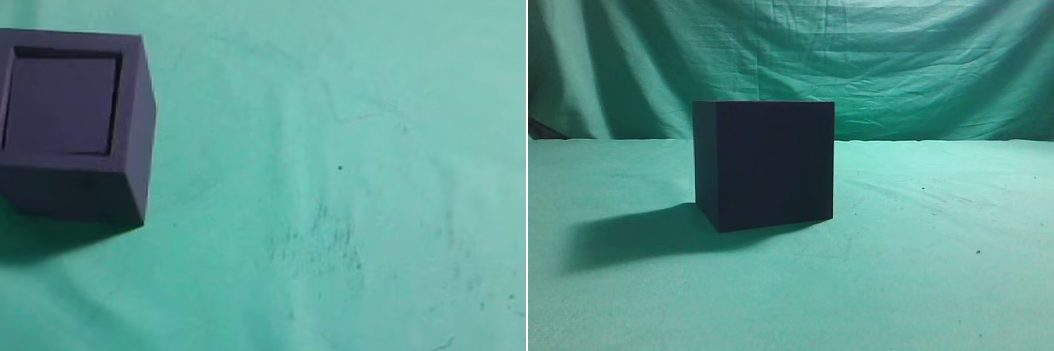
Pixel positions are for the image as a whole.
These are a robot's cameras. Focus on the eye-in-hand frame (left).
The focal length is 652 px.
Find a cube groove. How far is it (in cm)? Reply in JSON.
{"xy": [131, 151], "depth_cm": 34.9}
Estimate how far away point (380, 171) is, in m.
0.41
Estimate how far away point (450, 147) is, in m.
0.41
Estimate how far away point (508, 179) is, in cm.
40.5
